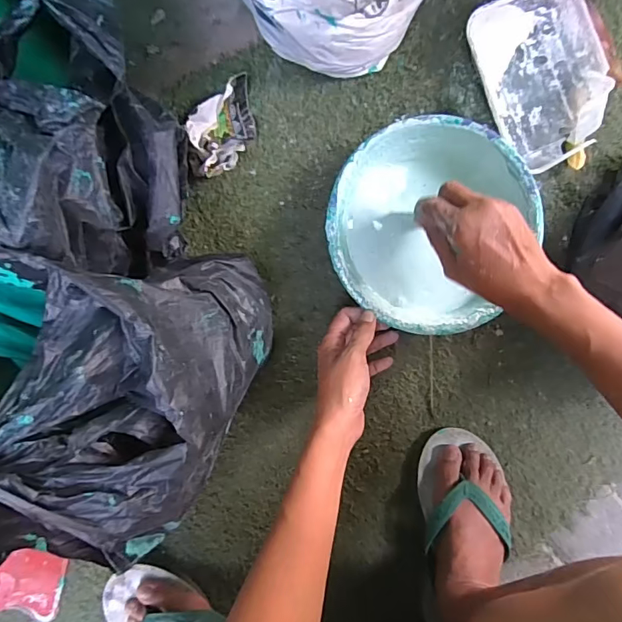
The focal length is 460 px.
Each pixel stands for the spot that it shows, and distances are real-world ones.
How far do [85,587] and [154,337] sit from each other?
0.408 metres

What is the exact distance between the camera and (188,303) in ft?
1.136

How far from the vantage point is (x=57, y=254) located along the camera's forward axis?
306 millimetres

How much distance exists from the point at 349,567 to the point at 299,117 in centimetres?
50.8

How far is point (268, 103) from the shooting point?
0.503 meters

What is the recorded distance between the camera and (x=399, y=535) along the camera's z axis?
51.7cm

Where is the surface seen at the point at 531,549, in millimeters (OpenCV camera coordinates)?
(266, 289, 509)

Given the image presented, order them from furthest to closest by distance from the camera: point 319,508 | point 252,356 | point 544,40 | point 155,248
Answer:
point 544,40 → point 252,356 → point 155,248 → point 319,508

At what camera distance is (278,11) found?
16.18 inches

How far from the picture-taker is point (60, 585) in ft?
1.717

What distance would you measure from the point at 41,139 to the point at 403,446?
425 mm

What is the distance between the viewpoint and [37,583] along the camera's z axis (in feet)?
1.710

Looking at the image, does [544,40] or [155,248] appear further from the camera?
[544,40]

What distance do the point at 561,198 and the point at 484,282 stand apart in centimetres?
21.6

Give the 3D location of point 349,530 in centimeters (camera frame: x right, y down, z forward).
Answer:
(4.6, 25.9, 51.7)

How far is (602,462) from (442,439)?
19.7 centimetres

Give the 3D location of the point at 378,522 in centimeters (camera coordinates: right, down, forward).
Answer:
(8.0, 24.9, 51.3)

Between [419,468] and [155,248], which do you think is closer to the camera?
[155,248]

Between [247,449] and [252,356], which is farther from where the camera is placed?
[247,449]

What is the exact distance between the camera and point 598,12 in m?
0.476

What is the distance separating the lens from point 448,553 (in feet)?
1.514

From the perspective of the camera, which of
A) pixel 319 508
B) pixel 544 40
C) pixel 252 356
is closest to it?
pixel 319 508

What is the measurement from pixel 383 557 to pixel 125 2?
0.653 metres
